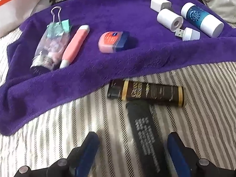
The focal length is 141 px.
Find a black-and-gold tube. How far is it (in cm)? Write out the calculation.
Position in the image: (149, 93)
Edges: (108, 88), (184, 96)
Apparent size = sqrt((184 - 108)**2 + (96 - 88)**2) = 76 px
Real size ~ 7.7 cm
Distance = focal length * real size / apparent size = 141 * 7.7 / 76 = 14.3 cm
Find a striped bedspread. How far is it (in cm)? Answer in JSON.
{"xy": [215, 100], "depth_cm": 14.3}
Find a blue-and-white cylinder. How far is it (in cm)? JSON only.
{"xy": [201, 19], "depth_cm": 18.3}
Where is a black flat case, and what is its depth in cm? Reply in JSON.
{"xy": [146, 146], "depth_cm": 11.5}
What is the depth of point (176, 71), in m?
0.162
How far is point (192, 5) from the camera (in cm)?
19.2
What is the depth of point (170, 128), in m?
0.128
